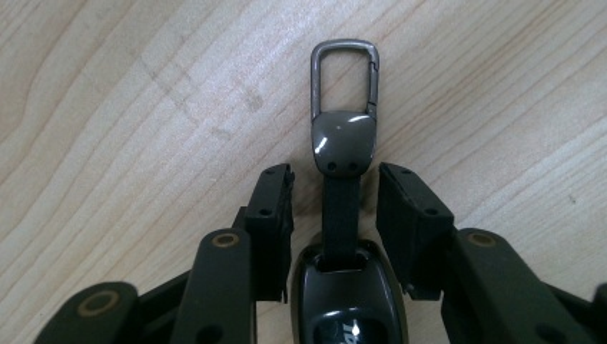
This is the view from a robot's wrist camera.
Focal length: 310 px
- measured depth of the key fob @ [345, 285]: 8.6 cm
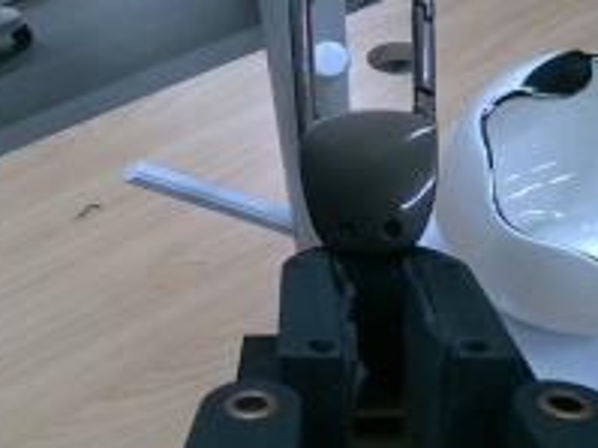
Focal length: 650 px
- measured depth of the key fob @ [365, 181]: 11.1 cm
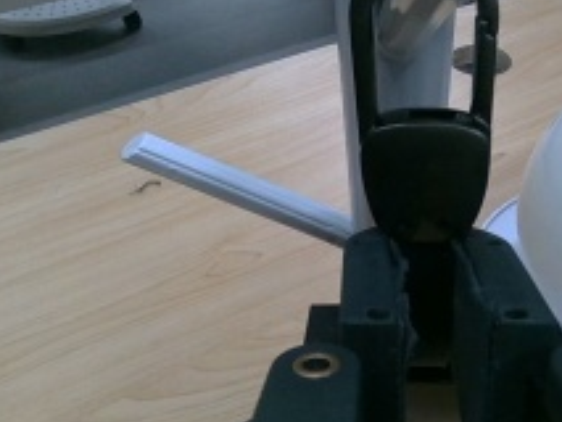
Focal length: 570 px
- measured depth of the spot at [405, 212]: 10.3 cm
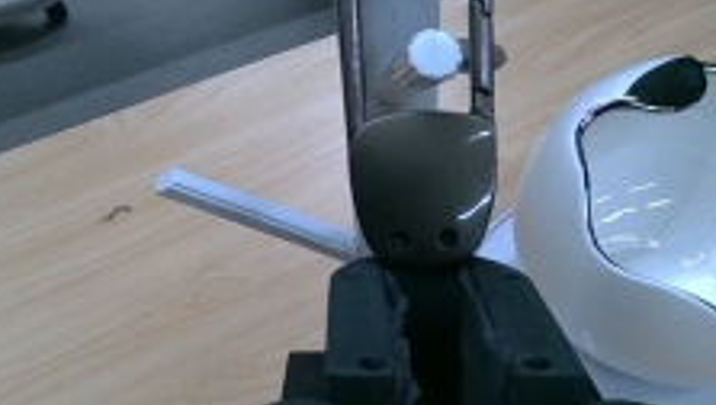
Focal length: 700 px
- measured depth of the spot at [695, 274]: 32.1 cm
